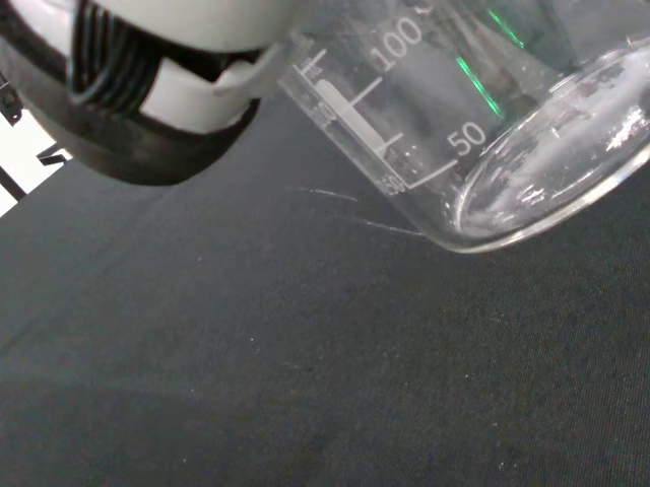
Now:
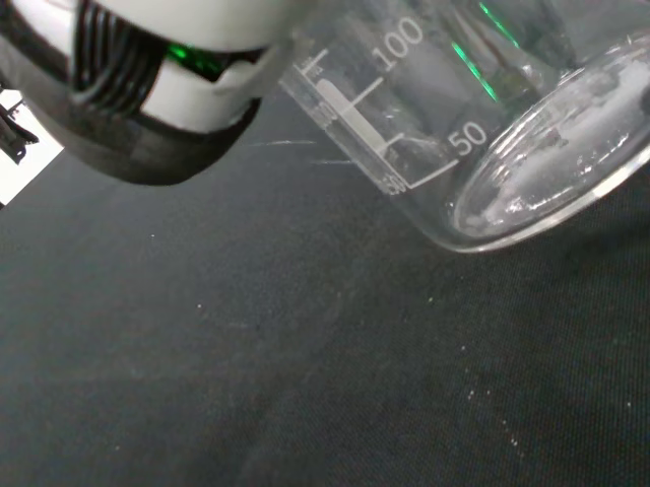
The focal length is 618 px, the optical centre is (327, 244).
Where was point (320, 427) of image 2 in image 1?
[372, 471]
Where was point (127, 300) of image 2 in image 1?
[177, 320]
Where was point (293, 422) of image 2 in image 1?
[347, 462]
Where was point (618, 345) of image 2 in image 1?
[618, 443]
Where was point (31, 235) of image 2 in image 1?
[64, 231]
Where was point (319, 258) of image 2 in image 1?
[365, 316]
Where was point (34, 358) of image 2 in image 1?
[85, 360]
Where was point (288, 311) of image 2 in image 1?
[339, 362]
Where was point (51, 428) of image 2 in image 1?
[113, 431]
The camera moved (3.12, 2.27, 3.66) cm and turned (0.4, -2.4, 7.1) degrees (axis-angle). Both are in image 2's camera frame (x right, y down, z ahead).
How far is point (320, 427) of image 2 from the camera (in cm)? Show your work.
In image 1: (372, 471)
Lens distortion: small
With the camera's turn undone = (372, 471) rotated by (-0.4, 2.4, -7.1) degrees = (426, 468)
Shift in x = 426 − 320 = 106 px
Pixels from centre = 426 − 327 = 99 px
Depth = (focal length × move right − pixels from centre × move ahead) / shift = (618 × 3.12 − 99 × 3.66) / 106 = (1928.16 − 362.34) / 106 = 1565.82 / 106 = 14.8 cm
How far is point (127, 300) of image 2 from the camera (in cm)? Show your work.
In image 1: (177, 320)
Lens distortion: small
With the camera's turn undone = (177, 320) rotated by (-0.4, 2.4, -7.1) degrees = (215, 340)
Shift in x = 215 − 127 = 88 px
Pixels from centre = 215 − 327 = -112 px
Depth = (focal length × move right − pixels from centre × move ahead) / shift = (618 × 3.12 − (-112) × 3.66) / 88 = (1928.16 − (-409.92)) / 88 = 2338.08 / 88 = 26.6 cm
